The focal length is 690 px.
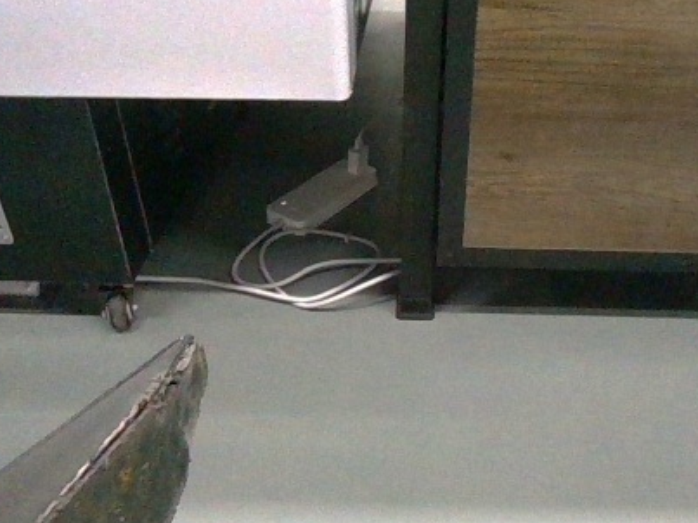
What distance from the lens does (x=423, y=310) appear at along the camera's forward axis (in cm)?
96.5

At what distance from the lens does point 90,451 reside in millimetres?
77

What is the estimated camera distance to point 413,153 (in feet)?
2.649

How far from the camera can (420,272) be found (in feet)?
2.981

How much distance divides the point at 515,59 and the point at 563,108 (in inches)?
3.25

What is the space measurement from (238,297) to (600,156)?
538 millimetres

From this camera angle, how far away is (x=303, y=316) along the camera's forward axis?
0.982m

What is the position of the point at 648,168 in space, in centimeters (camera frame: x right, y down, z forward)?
(36.1, -11.1, 79.5)

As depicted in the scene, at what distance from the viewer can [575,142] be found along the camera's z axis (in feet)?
2.581

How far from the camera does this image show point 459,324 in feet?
3.125

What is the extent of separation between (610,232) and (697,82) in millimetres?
215

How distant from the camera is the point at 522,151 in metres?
0.802

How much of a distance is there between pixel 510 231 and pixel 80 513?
83.2cm

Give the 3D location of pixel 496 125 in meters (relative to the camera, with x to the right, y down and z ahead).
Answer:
(0.172, -0.159, 0.786)

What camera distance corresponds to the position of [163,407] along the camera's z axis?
0.089 metres

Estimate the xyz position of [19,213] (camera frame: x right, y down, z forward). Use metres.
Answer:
(-0.414, -0.062, 0.912)

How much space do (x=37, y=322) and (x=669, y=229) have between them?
2.819 ft
